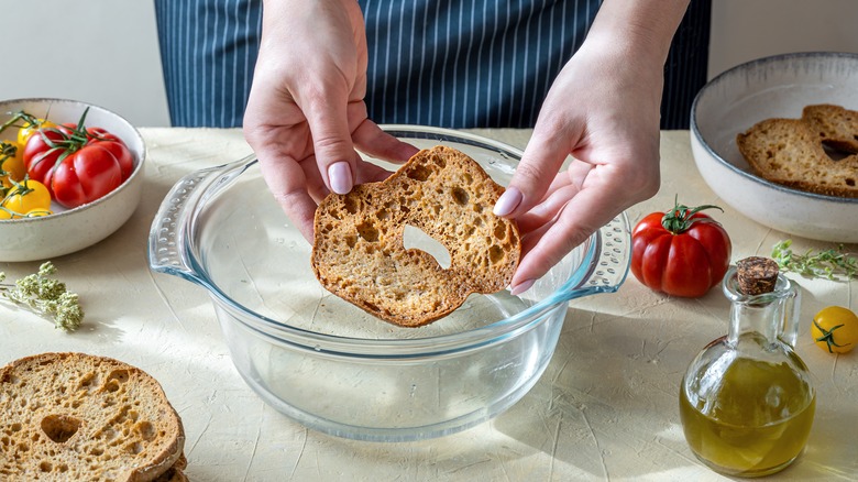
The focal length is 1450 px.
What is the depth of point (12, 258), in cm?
90.4
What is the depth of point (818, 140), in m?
0.989
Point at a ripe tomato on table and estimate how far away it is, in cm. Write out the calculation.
Position in the image: (77, 162)
Edges: (24, 155), (132, 170)
Span in the image = sqrt((132 - 24)**2 + (170 - 155)**2) = 109 px
Real span ~ 7.1 cm
Distance from the camera = focal length * real span / span in the image = 1450 * 7.1 / 109 = 94.4 cm
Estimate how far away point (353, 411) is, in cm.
78.7
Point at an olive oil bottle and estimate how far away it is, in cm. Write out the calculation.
Position in the image: (750, 381)
Edges: (739, 475), (766, 260)
Span in the image = sqrt((766 - 739)**2 + (475 - 260)**2) = 217 px
Real span ~ 11.1 cm
Distance from the camera = focal length * real span / span in the image = 1450 * 11.1 / 217 = 74.2 cm
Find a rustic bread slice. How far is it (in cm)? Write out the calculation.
Position in the image: (414, 272)
Edges: (312, 265), (513, 221)
Span in the image = sqrt((513 - 312)**2 + (265 - 221)**2) = 206 px
Real span ~ 11.7 cm
Distance from the camera = focal length * real span / span in the image = 1450 * 11.7 / 206 = 82.4 cm
